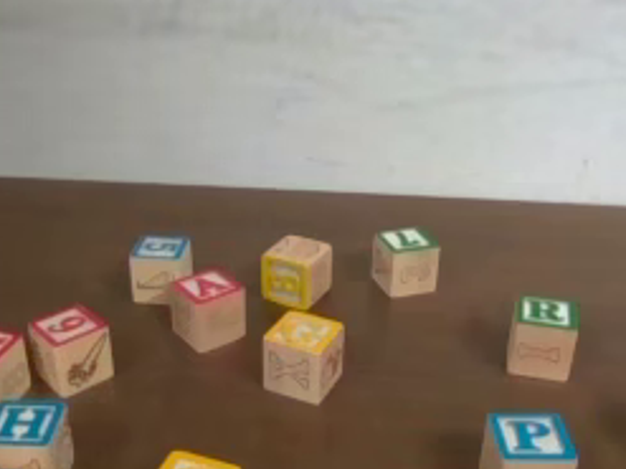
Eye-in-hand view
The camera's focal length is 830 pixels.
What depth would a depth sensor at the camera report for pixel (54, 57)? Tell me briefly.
Roughly 0.613m.
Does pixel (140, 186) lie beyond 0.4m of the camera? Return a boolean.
true
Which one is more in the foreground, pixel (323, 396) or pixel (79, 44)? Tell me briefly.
Looks like pixel (323, 396).
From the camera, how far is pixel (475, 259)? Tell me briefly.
0.538m from the camera.
